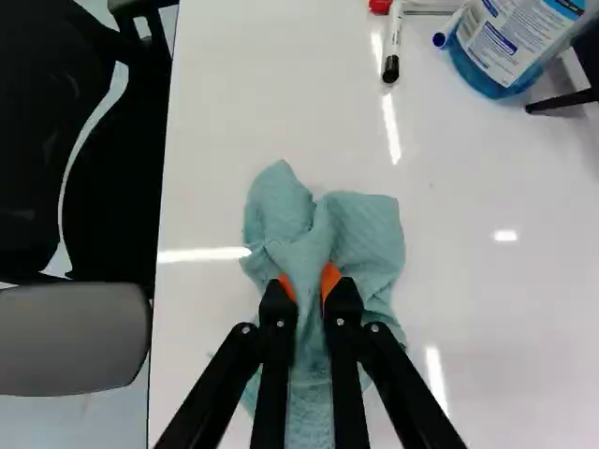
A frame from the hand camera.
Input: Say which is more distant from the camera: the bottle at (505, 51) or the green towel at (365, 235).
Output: the bottle
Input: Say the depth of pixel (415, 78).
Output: approximately 26.9 cm
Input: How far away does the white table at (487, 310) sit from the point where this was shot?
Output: approximately 20.7 cm
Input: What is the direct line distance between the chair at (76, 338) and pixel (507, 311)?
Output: approximately 38.6 cm
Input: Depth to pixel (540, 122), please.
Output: approximately 25.6 cm
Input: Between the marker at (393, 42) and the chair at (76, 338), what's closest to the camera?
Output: the chair
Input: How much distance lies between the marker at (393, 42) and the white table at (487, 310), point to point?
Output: approximately 31.5 cm
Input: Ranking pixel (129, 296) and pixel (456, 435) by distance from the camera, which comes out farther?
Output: pixel (129, 296)
